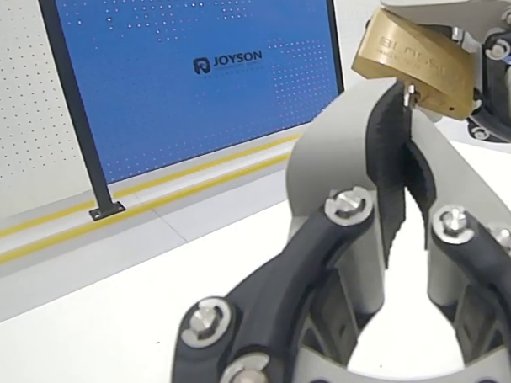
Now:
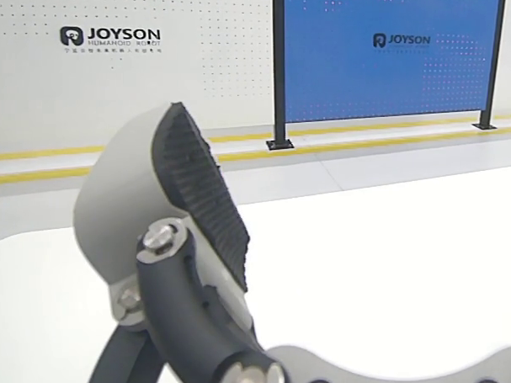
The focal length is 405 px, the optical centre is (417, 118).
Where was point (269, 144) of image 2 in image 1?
[93, 213]
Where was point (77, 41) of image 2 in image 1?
out of view
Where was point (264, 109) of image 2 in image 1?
[80, 173]
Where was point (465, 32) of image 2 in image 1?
[300, 39]
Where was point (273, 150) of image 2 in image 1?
[99, 219]
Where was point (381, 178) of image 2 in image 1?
[237, 215]
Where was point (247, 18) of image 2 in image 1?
[24, 73]
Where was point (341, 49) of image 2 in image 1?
[158, 84]
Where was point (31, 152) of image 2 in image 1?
out of view
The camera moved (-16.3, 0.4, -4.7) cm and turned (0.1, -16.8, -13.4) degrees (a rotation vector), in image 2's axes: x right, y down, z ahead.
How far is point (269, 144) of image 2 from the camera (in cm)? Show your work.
Match in image 1: (93, 213)
Lens distortion: too large to triangulate
Estimated depth ≈ 225.5 cm
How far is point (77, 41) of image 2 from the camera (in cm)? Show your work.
Match in image 1: out of view, so can't triangulate
Estimated depth ≈ 175.3 cm
